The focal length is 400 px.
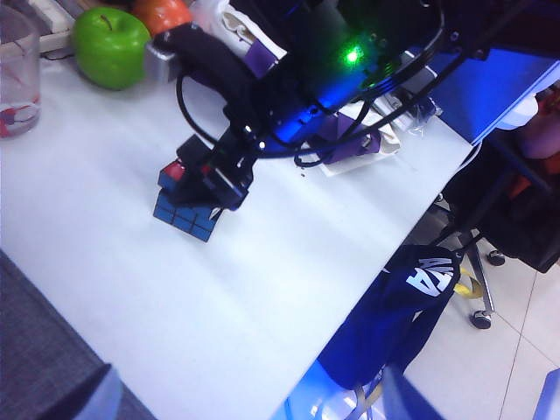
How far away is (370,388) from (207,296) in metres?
0.896

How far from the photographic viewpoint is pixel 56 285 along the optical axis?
0.309 m

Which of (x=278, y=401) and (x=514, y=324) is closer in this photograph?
(x=278, y=401)

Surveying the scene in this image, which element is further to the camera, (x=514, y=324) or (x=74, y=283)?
(x=514, y=324)

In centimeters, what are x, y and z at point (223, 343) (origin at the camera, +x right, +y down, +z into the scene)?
(-5.4, 11.1, 33.5)

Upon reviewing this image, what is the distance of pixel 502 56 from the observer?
622 millimetres

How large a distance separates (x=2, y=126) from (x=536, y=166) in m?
1.106

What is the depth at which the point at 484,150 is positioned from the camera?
1.140 meters

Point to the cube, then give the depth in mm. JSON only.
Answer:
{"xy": [185, 210], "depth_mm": 365}

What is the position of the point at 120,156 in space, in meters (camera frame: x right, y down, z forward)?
(-0.169, -0.055, 0.402)

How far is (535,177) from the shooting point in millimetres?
994

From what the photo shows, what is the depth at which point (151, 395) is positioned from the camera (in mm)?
293

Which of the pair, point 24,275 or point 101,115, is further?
point 101,115

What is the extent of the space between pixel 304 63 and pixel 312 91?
1.9 cm

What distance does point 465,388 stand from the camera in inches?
50.67

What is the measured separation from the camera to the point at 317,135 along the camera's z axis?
52.7 cm

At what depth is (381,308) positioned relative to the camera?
97.3cm

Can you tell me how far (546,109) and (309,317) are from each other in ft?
2.985
